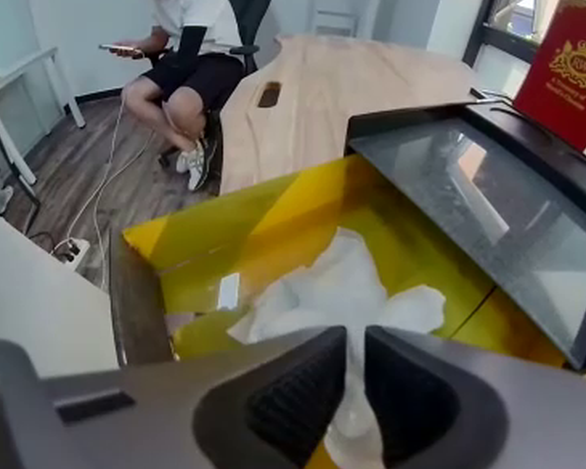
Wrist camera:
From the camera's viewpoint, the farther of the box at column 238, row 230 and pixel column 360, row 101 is pixel column 360, row 101.
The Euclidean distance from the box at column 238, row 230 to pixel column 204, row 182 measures 119.1 cm.
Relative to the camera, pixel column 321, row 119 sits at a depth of 31.5 cm.
